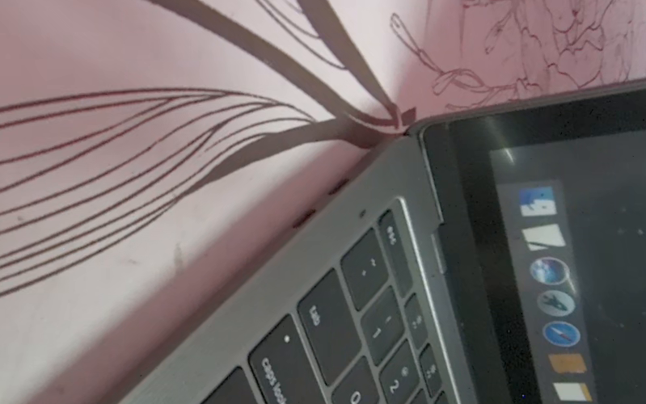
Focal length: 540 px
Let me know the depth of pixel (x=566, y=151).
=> approximately 6.5 inches
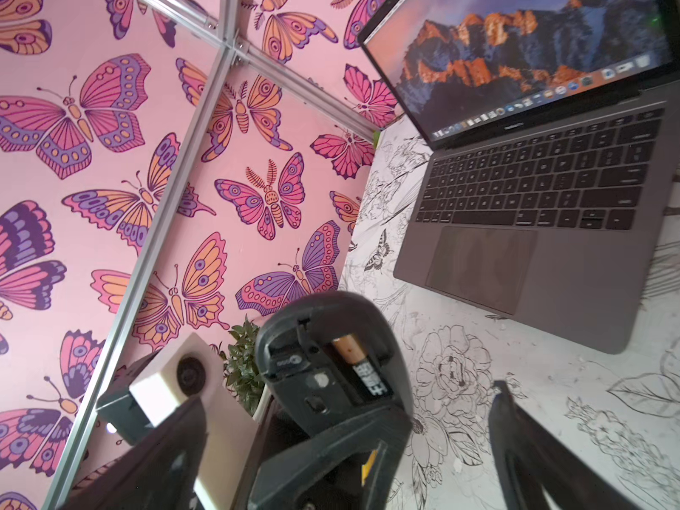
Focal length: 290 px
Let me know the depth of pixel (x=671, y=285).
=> approximately 7.9 inches
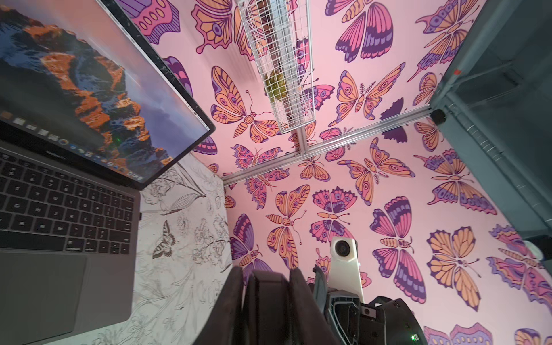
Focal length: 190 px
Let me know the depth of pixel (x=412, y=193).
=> approximately 27.8 inches
